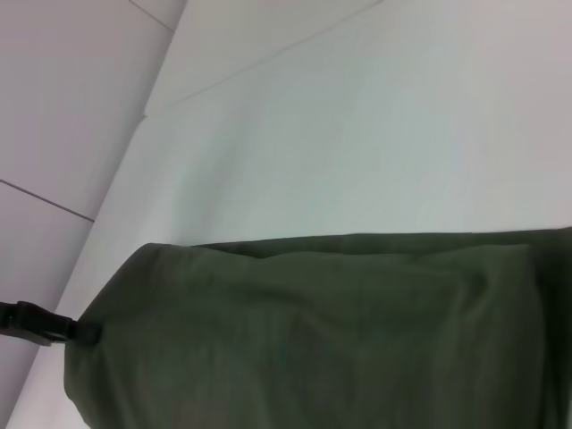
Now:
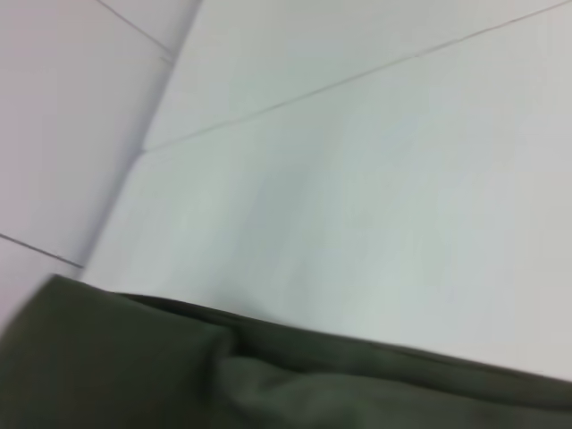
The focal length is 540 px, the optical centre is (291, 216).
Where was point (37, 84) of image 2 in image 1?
[50, 56]
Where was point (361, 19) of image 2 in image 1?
out of view
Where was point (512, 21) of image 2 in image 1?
out of view
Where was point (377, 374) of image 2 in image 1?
[314, 249]
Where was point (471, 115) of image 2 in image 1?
[397, 54]
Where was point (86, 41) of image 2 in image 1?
[93, 18]
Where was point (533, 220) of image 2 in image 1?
[430, 125]
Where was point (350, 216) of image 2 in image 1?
[306, 143]
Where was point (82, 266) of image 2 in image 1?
[94, 220]
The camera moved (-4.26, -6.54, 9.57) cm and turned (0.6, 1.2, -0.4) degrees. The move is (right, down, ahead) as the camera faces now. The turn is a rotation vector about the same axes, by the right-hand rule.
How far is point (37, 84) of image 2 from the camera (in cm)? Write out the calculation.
Match in image 1: (50, 56)
Lens distortion: small
Without the rotation = (50, 56) rotated by (-0.6, -1.2, 0.4) degrees = (38, 59)
Shift in y = 59 − 84 = -25 px
Pixels from centre = 59 − 216 = -157 px
Depth = (focal length × move down − pixels from centre × move ahead) / shift = (540 × (-6.54) − (-157) × 9.57) / (-25) = (-3531.6 − (-1502.49)) / (-25) = -2029.11 / (-25) = 81.2 cm
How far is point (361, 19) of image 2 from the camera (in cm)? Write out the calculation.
Match in image 1: out of view, so can't triangulate
Estimated depth ≈ 54.9 cm
